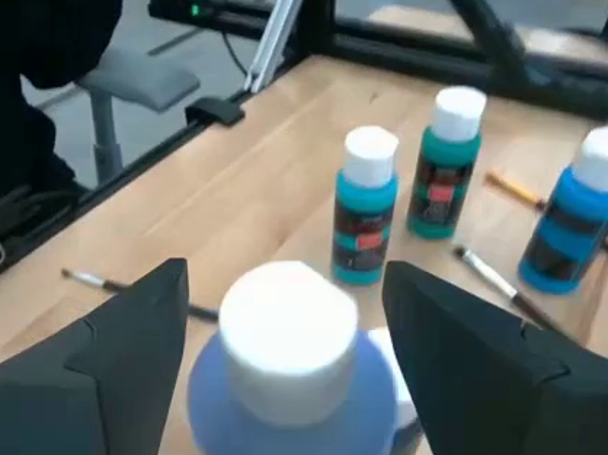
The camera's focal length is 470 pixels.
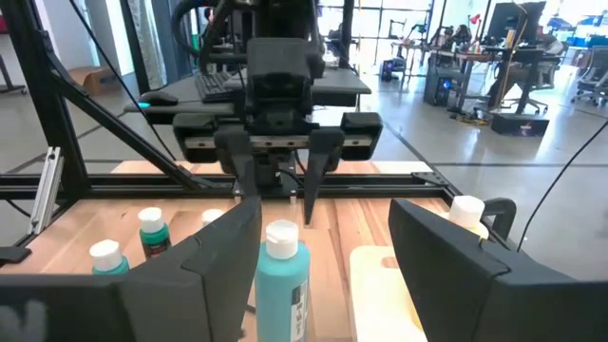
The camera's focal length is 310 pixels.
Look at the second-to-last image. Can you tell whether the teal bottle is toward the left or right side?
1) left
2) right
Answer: 2
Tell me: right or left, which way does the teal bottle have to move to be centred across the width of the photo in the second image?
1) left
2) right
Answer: 2
